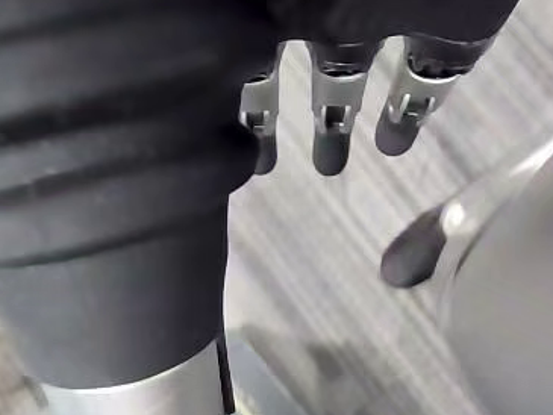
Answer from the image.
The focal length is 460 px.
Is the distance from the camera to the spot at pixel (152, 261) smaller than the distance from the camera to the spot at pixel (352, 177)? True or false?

true

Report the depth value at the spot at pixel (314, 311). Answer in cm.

65.3 cm or so.

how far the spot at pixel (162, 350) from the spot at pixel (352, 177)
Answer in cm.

Somewhere around 59.1 cm.

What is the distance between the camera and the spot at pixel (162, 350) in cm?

Estimated at 5.9 cm.

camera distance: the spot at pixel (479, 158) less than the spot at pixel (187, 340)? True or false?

false

